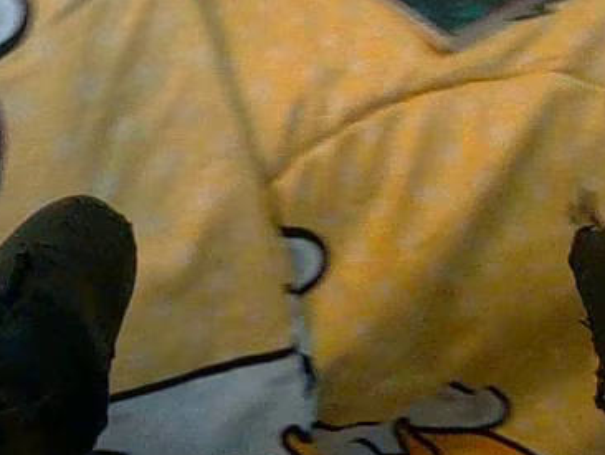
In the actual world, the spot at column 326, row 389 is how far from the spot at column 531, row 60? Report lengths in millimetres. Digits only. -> 216
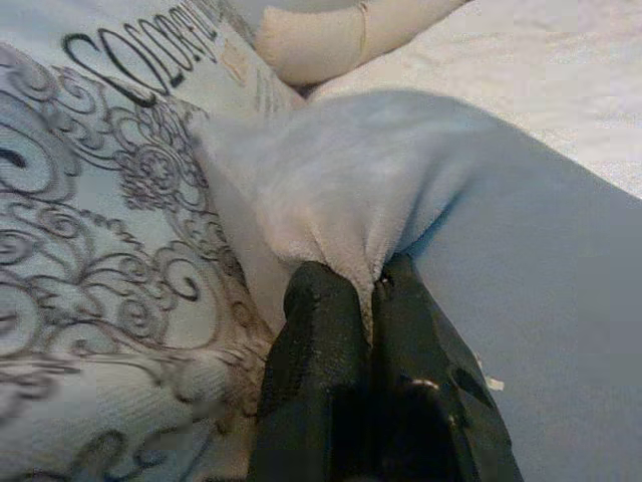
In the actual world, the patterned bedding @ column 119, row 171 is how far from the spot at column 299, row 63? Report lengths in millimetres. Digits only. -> 804
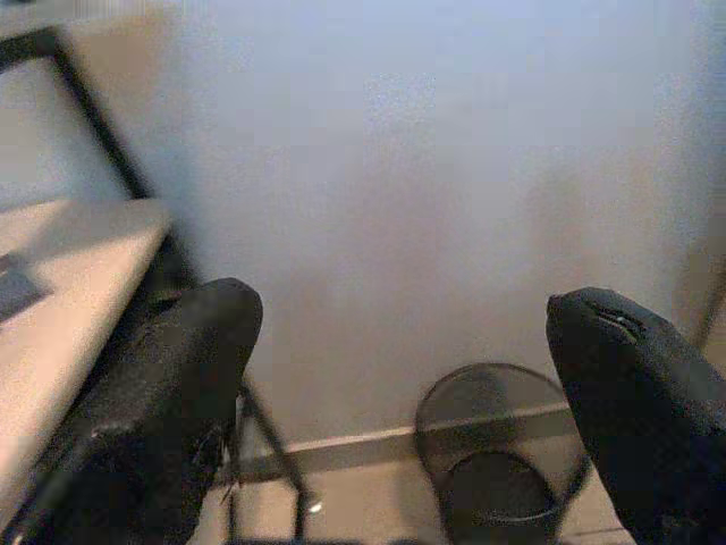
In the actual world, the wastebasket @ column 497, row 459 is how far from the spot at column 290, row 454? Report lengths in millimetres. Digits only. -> 398
